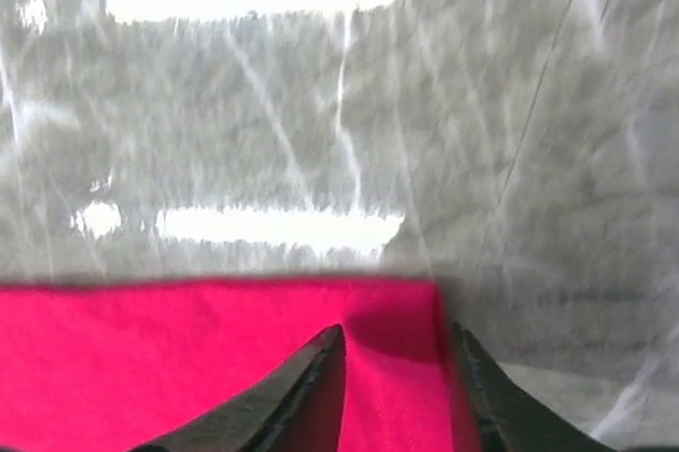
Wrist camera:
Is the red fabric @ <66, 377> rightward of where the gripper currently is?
nope
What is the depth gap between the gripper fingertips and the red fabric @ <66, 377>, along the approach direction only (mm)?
17 mm
